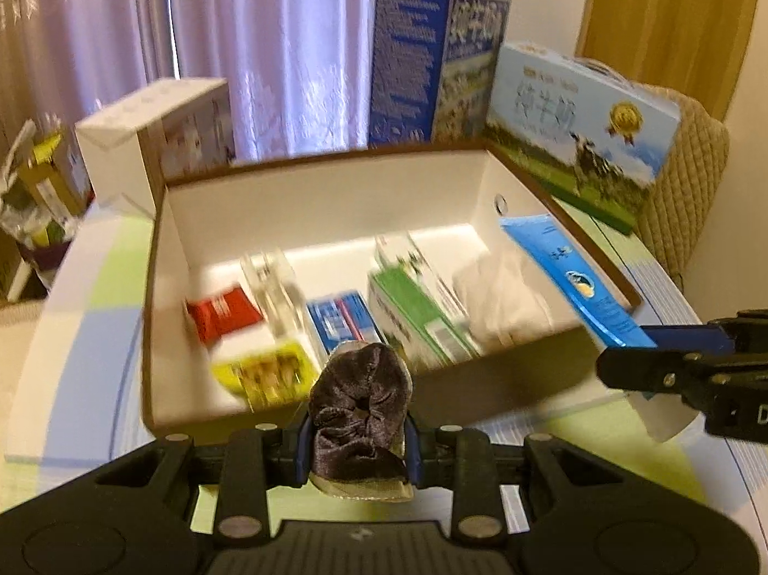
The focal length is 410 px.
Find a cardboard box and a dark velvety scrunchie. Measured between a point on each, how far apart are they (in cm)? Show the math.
Cardboard box: pixel (437, 40), depth ≈ 36.8 cm
Dark velvety scrunchie: pixel (358, 404), depth ≈ 13.4 cm
Offset in the image plane ≈ 33.4 cm
Depth offset = 36.8 - 13.4 = 23.4 cm
Straight-line distance = √(offset in the image plane² + depth offset²) = √(33.4² + 23.4²) = 40.8 cm
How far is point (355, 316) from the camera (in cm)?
34.7
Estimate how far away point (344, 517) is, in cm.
26.9
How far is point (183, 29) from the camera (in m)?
0.997
